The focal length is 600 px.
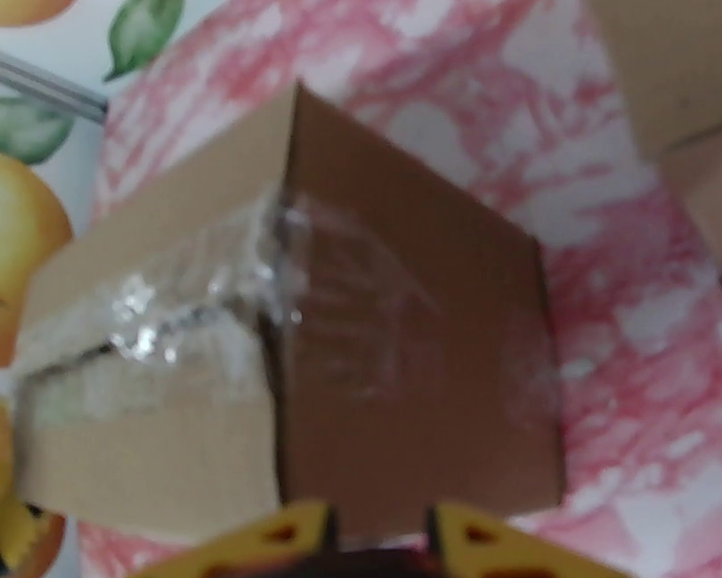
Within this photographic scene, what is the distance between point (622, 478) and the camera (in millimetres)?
235

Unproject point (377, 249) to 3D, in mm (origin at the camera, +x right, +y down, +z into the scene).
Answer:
(5, -12, 187)

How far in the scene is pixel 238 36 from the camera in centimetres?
52.4

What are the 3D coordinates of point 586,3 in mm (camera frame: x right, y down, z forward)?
(48, -60, 108)

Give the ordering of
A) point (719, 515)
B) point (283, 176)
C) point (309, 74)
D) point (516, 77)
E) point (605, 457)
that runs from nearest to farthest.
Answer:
point (283, 176) < point (719, 515) < point (605, 457) < point (516, 77) < point (309, 74)

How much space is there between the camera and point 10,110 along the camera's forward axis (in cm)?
67.7

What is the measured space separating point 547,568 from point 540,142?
260mm

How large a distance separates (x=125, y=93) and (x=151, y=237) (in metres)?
0.577

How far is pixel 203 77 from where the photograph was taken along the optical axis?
550mm

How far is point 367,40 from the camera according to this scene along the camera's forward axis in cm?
39.9

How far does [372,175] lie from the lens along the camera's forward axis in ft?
0.632

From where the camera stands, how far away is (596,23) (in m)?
0.106

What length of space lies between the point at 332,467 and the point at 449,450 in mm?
55

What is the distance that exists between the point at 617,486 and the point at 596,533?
24 millimetres

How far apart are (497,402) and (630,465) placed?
0.251 ft

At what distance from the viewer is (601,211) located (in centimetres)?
26.6

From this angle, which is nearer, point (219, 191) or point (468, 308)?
point (219, 191)

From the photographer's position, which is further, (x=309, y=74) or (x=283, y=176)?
(x=309, y=74)

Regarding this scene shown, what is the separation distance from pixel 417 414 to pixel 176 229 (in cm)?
10.1

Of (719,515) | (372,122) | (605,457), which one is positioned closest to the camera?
(719,515)

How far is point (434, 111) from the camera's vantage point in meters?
0.346

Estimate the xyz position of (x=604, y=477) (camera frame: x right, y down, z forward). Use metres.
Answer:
(0.108, 0.087, 0.241)
